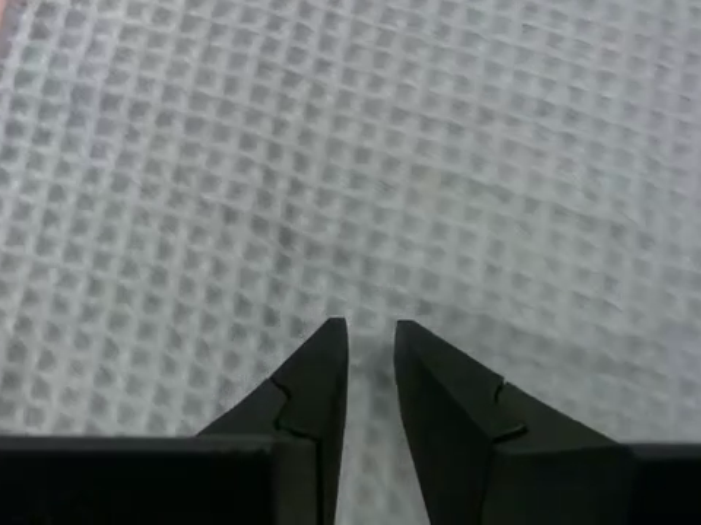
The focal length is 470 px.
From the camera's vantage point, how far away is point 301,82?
0.127 metres

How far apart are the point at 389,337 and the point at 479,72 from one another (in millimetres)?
76

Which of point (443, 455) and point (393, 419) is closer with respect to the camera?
point (443, 455)

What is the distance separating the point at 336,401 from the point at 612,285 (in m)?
0.085

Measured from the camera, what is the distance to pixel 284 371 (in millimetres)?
78

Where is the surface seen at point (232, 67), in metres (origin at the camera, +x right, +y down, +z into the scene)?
(-0.032, -0.053, 0.126)

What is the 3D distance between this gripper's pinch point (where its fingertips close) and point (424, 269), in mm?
26

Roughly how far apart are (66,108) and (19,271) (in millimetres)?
44

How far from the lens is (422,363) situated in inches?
3.24

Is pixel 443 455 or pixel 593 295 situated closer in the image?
pixel 443 455

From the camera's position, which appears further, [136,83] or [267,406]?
[136,83]

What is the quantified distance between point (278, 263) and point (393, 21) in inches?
2.92

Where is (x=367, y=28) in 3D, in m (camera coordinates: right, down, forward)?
(0.005, -0.064, 0.130)

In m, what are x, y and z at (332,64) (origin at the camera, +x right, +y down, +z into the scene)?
(-0.005, -0.054, 0.128)

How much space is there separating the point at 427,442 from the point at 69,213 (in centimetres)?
10.2

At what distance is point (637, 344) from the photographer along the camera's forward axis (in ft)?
0.398

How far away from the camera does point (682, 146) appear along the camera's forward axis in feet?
0.425

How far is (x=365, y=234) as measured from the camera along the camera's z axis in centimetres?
12.2

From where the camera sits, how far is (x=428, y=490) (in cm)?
8.3

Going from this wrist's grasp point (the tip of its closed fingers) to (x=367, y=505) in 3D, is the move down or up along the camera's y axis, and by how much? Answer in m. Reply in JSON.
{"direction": "down", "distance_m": 0.038}

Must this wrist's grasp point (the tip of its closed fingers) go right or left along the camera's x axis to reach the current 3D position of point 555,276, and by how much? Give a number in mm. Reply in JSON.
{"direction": "right", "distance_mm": 47}

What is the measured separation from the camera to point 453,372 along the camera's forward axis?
7.8cm

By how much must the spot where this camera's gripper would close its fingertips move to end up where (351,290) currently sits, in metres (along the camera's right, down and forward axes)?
(-0.005, -0.013, 0.010)

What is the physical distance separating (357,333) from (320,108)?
6.0 centimetres

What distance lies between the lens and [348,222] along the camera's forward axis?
0.122 m
